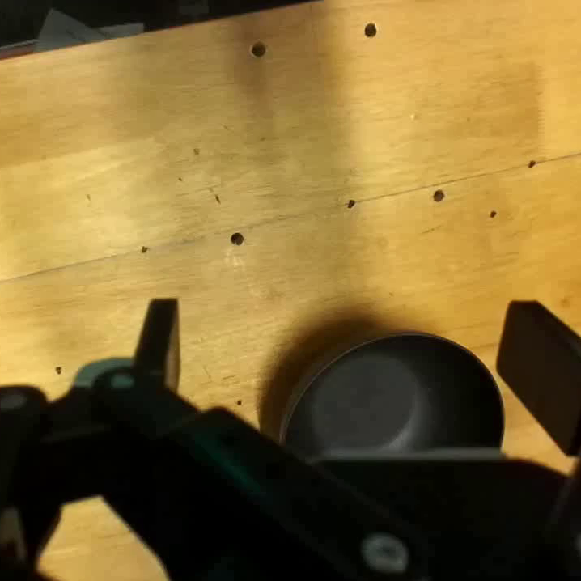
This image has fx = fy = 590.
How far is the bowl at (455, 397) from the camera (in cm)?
47.2
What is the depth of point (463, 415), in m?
0.508
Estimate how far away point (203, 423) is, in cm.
9.4
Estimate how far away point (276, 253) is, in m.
0.485
